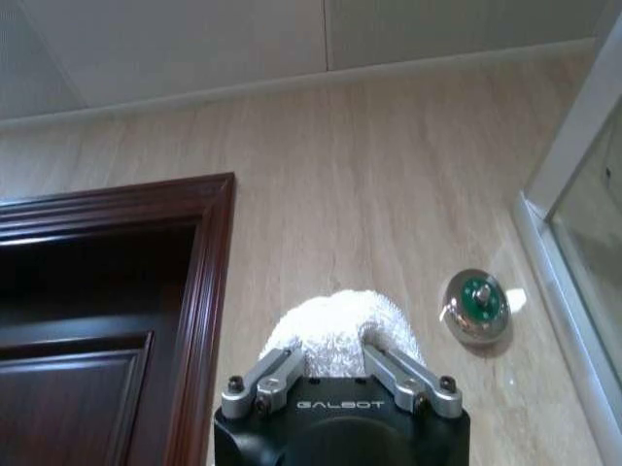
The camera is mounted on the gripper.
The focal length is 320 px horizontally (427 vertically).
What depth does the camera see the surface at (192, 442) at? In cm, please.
42.3 cm or so.
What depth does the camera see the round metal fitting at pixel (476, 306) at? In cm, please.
45.0 cm or so.
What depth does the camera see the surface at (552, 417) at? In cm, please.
41.2 cm or so.
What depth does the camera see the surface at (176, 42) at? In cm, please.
66.3 cm or so.
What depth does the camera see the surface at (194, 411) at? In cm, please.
44.1 cm or so.
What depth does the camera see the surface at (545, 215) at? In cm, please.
47.0 cm or so.
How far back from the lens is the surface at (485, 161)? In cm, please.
Around 59.3 cm.
